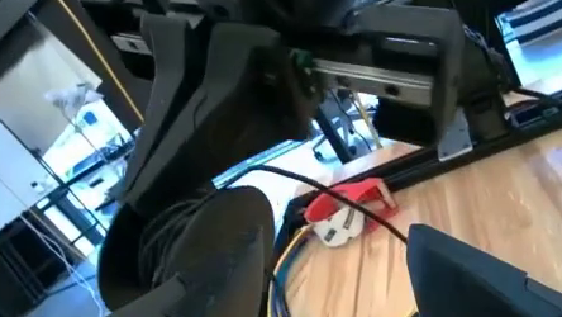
Question: If I'm looking through this camera, how far away is pixel (177, 118)? A rough figure will do.
Answer: I'd say 6 in.

Question: need distance pixel (18, 294) to pixel (148, 266)
A rough figure will do.
Answer: 178 in or so.

Question: Find the distance between pixel (18, 294) and the camera. A rough figure will do.
Answer: I'd say 149 in.

Question: Does the camera see pixel (148, 266) at a greater distance than pixel (487, 79)? (yes/no)
Answer: No.

Question: Please verify whether the lens is less than 20 in from pixel (243, 150). (yes/no)
Answer: Yes.

Question: Relative to the camera, is pixel (8, 271) nearer than pixel (358, 235)? (yes/no)
Answer: No.

Question: Find the distance between pixel (8, 271) and pixel (487, 79). A rough figure will do.
Answer: I'd say 174 in.

